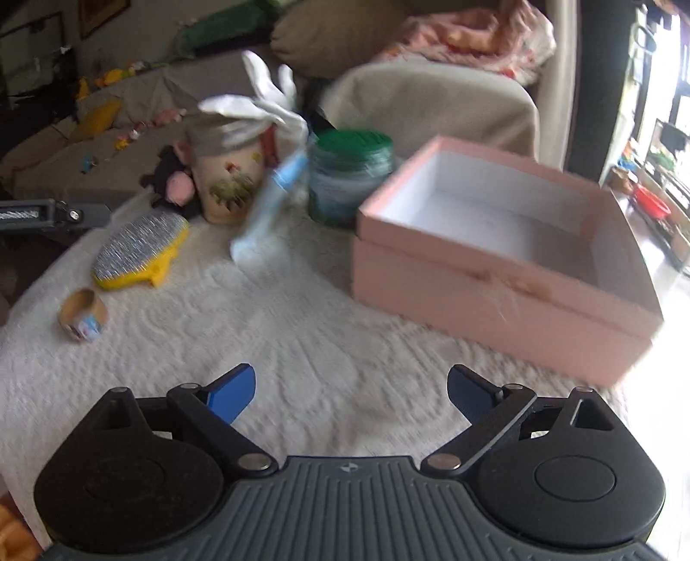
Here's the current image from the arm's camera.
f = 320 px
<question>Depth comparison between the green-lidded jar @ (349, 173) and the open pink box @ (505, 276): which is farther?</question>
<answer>the green-lidded jar</answer>
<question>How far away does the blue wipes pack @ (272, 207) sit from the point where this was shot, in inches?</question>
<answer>9.0in</answer>
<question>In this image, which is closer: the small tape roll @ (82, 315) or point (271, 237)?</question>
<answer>the small tape roll @ (82, 315)</answer>
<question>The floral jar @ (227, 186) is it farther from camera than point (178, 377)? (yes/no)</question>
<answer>yes</answer>
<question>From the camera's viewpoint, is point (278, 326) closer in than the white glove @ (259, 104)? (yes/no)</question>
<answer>yes</answer>
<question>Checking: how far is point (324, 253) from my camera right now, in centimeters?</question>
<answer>26.6cm</answer>
